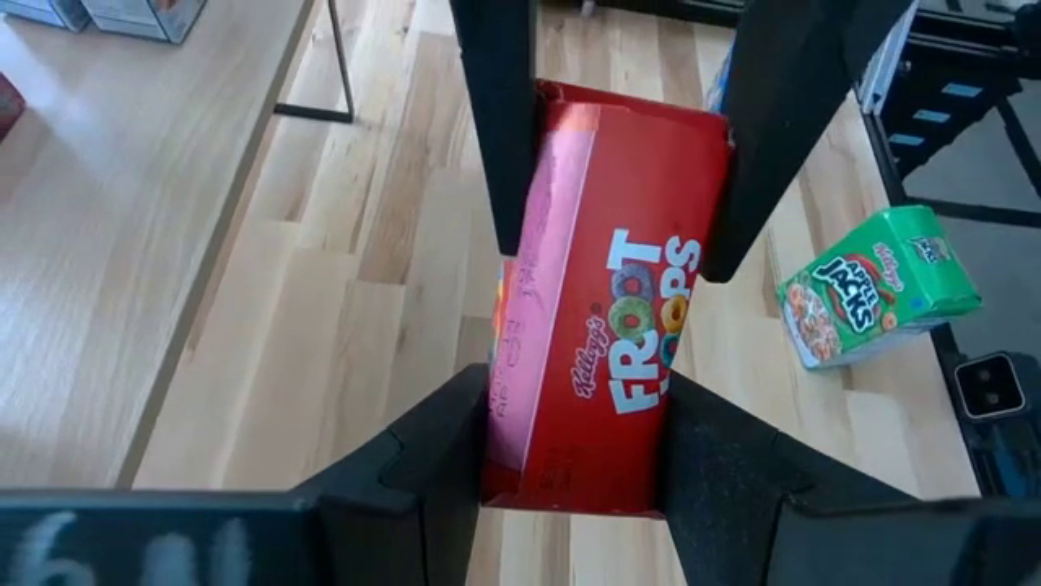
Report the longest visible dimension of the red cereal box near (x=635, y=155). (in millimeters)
67 mm
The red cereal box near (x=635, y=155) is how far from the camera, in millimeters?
82 mm
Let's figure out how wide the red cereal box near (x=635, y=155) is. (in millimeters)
30 mm
